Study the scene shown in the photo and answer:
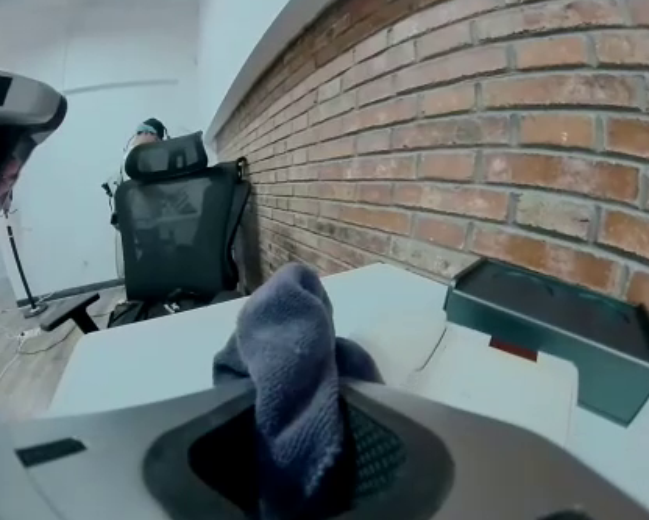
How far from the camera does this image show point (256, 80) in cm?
93.3

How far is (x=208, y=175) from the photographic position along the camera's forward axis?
0.774 metres

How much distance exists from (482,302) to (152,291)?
1003 millimetres

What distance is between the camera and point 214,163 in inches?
89.33

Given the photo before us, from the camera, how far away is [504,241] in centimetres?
32.5

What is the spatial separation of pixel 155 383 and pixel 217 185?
29.17 inches

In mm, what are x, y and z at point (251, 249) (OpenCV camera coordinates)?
(-494, -75, 1556)

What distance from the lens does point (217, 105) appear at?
1.232m

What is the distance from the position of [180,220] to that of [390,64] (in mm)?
814

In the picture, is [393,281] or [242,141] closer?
[393,281]

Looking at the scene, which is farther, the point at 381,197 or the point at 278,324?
the point at 381,197

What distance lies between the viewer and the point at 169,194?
2.507ft

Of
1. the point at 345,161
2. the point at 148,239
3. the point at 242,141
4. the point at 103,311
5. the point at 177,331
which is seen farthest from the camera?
the point at 103,311

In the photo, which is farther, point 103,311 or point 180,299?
point 103,311

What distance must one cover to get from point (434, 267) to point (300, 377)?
17.08 inches

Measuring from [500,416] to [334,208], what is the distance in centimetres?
63.5

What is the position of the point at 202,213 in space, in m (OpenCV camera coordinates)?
(-0.442, -0.172, 0.778)

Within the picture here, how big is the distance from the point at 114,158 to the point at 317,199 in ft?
8.494

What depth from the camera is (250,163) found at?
4.222 ft

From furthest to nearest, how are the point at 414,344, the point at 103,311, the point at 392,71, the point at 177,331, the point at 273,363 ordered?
the point at 103,311 → the point at 392,71 → the point at 177,331 → the point at 414,344 → the point at 273,363

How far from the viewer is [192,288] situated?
78.9 cm

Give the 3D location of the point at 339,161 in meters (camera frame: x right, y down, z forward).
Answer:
(0.044, -0.274, 0.630)

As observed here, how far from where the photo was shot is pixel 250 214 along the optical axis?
144.9 centimetres
